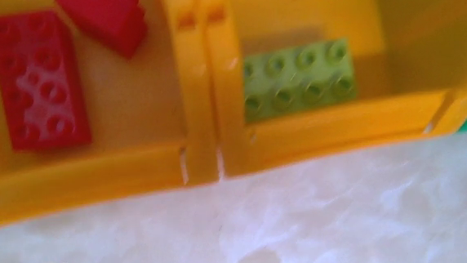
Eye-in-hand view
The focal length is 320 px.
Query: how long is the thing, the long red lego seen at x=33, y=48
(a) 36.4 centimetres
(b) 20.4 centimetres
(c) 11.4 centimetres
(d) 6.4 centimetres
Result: d
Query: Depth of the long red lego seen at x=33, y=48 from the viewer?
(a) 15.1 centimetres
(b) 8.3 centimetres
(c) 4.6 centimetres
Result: a
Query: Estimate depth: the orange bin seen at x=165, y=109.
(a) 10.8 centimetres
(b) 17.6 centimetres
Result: b
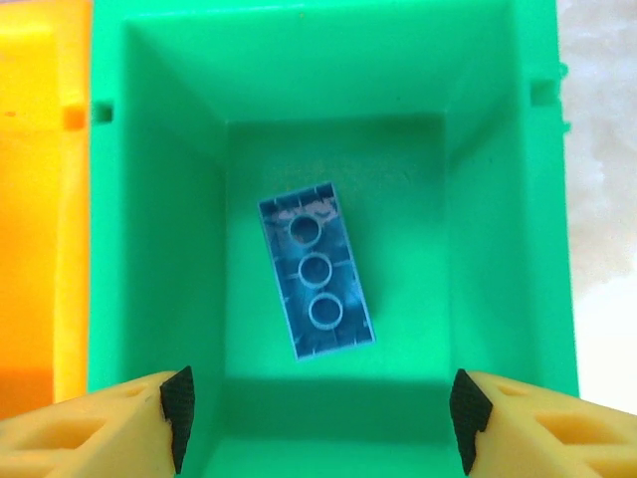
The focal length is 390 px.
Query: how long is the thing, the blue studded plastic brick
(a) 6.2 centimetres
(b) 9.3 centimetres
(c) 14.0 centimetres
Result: a
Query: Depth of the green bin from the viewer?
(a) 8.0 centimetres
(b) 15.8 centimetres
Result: b
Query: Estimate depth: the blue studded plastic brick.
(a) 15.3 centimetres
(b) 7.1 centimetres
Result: a
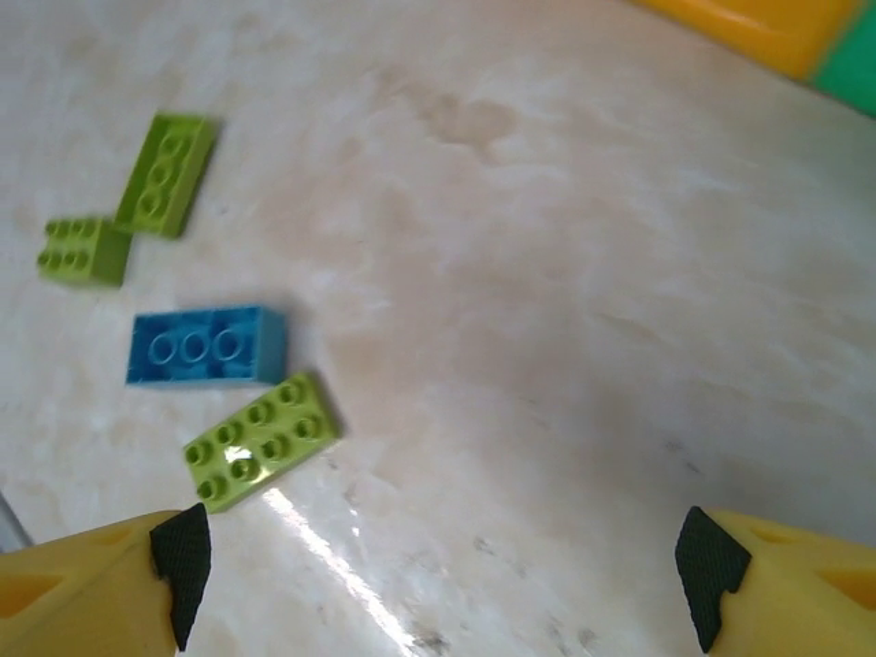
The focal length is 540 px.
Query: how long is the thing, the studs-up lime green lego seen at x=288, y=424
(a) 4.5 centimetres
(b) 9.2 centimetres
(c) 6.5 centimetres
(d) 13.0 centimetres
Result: c
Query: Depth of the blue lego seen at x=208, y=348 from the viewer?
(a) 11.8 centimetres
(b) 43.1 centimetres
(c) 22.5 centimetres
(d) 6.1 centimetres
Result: c
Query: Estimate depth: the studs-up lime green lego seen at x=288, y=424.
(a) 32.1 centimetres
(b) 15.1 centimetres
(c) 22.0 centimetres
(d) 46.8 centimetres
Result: c
